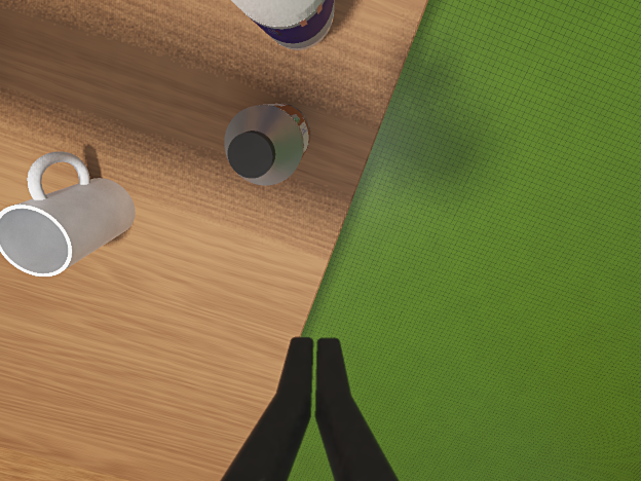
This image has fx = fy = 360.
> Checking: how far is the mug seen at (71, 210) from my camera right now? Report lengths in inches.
Close to 13.0 in.
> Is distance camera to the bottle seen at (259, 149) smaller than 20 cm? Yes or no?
No.
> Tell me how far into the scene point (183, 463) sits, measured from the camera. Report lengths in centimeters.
Estimated at 57.3 cm.
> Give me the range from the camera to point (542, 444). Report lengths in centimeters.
Approximately 143.7 cm.
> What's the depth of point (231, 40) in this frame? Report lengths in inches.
It's 13.8 in away.
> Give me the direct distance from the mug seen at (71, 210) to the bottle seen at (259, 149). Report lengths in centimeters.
Roughly 21.0 cm.
